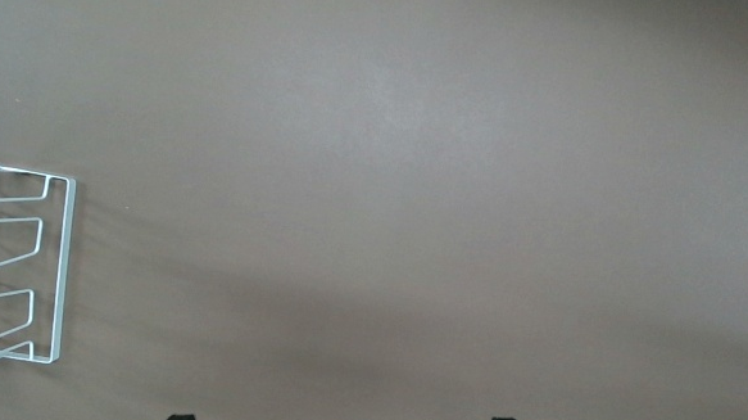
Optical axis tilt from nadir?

3 degrees

